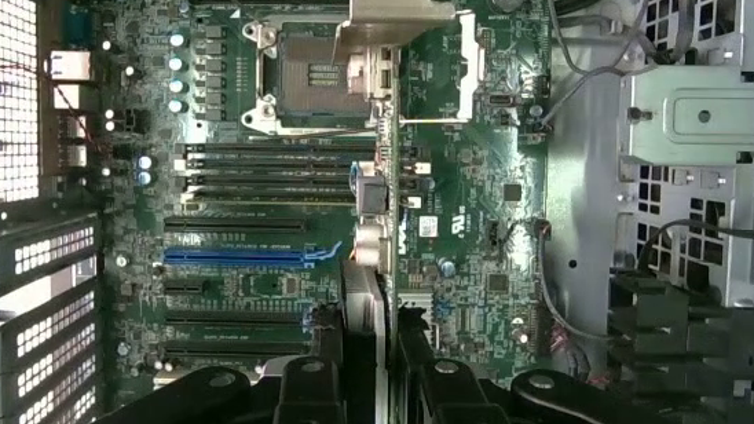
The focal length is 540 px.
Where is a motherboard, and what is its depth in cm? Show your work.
Pixel: (289, 139)
Opposite edges: (99, 169), (545, 158)
Apparent size = √((545 − 99)² + (169 − 158)²) = 446 px
True size ≈ 28.1 cm
Depth = focal length × true size ÷ apparent size = 540 × 28.1 ÷ 446 = 34.0 cm
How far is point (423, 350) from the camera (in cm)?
12.4
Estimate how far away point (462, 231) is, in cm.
34.6
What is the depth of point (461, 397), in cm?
9.7
